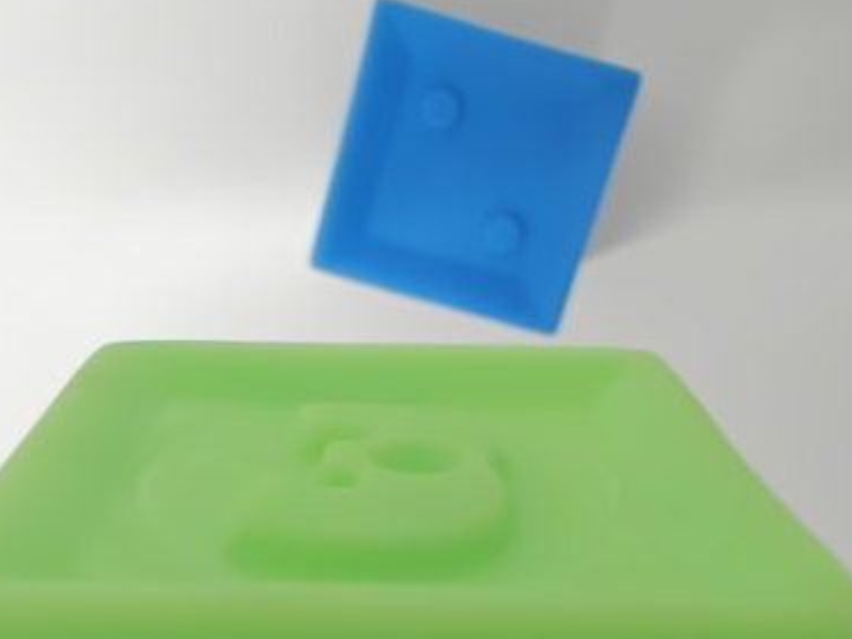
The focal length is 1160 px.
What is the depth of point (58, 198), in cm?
28.5
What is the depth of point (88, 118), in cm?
27.9
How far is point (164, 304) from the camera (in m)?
0.293
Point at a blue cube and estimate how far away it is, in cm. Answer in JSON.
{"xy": [483, 134], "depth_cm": 23.2}
